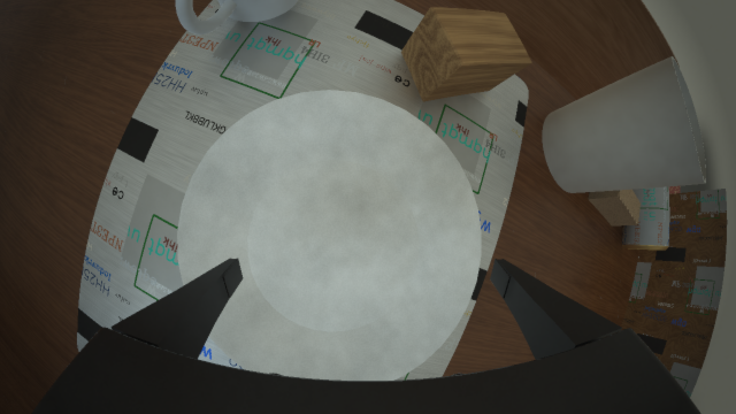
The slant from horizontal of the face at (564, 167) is 88 deg.
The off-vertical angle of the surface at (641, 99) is 2 deg.
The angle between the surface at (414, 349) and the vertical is 72 deg.
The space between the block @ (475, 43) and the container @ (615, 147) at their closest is 0.07 m.
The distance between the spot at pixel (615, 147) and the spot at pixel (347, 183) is 0.20 m.
